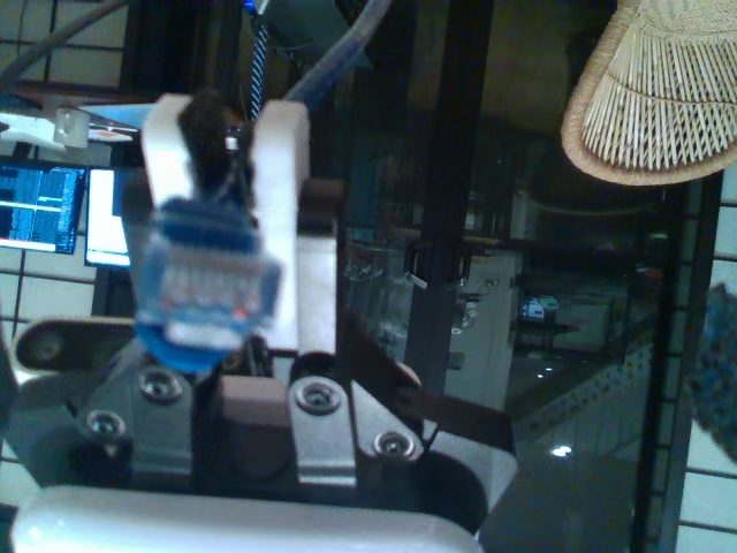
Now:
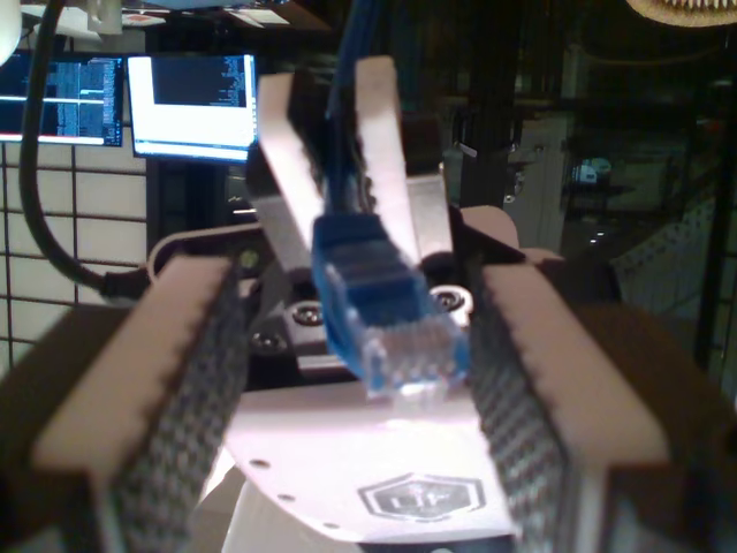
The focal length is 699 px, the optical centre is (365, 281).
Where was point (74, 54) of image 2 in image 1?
[37, 162]
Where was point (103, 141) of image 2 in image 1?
[55, 247]
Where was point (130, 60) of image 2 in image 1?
[93, 172]
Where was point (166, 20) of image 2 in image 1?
[133, 138]
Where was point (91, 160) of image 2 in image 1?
[40, 266]
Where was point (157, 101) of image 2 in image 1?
[114, 213]
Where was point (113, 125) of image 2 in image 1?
[67, 232]
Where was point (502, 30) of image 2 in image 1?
[456, 172]
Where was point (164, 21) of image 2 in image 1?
[130, 139]
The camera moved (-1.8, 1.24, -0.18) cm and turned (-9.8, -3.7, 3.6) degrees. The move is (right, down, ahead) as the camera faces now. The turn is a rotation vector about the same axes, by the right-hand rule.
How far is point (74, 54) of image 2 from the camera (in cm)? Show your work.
Same point in image 1: (37, 162)
Lens distortion: small
Without the rotation = (37, 162) rotated by (9.8, 3.7, -3.6) degrees = (68, 60)
Shift in x = 68 - 74 = -6 px, too small to triangulate
Depth by eye ≈ 222.0 cm
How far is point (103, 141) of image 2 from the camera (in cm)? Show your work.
Same point in image 1: (55, 247)
Lens distortion: small
Without the rotation = (55, 247) rotated by (9.8, 3.7, -3.6) degrees = (97, 146)
Shift in x = 97 - 103 = -6 px, too small to triangulate
Depth by eye ≈ 225.7 cm
